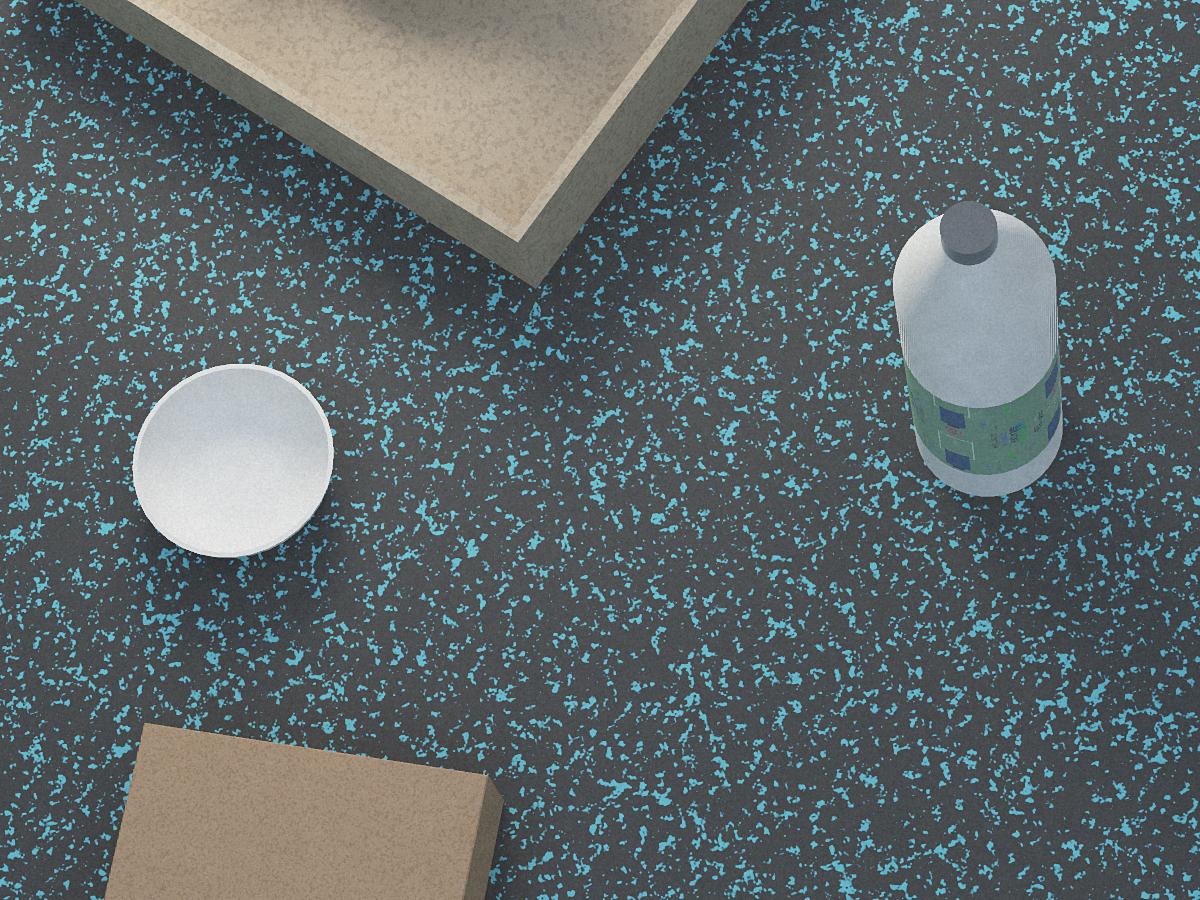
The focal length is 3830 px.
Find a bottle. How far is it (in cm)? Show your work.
Pixel: (981, 349)
Endpoints: (902, 352), (1058, 344)
Span in the image = √((1058 - 902)² + (352 - 344)²) = 156 px
Actual span ≈ 8.6 cm
Distance from the camera = focal length × actual span / span in the image = 3830 × 8.6 / 156 = 211.1 cm
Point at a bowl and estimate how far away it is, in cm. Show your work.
Pixel: (233, 460)
Endpoints: (133, 461), (332, 461)
Span in the image = 332 - 133 = 199 px
Actual span ≈ 12.1 cm
Distance from the camera = focal length × actual span / span in the image = 3830 × 12.1 / 199 = 232.9 cm
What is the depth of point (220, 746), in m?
2.221
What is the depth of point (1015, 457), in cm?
221.7
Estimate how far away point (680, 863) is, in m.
2.225
